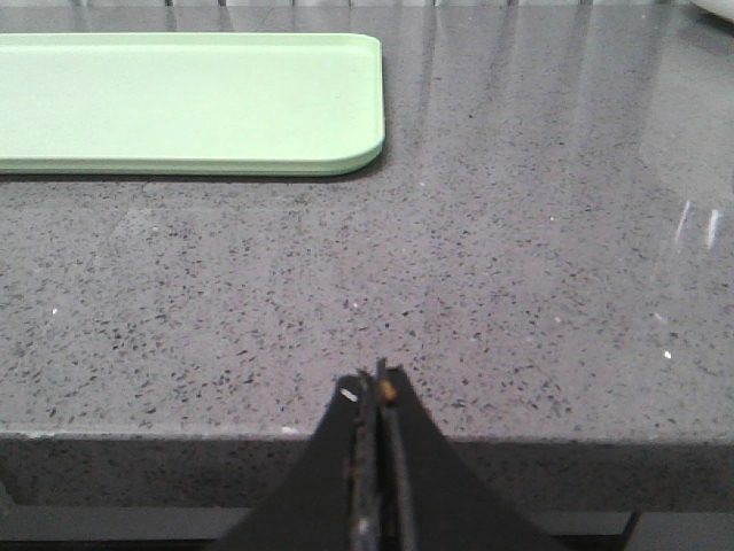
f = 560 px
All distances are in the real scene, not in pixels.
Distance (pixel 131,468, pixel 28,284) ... 10 centimetres
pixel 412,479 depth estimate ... 8 centimetres
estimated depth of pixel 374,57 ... 48 centimetres
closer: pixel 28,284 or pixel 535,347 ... pixel 535,347
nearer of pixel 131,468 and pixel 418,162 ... pixel 131,468
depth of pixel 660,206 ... 28 centimetres
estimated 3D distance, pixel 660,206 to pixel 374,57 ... 28 centimetres
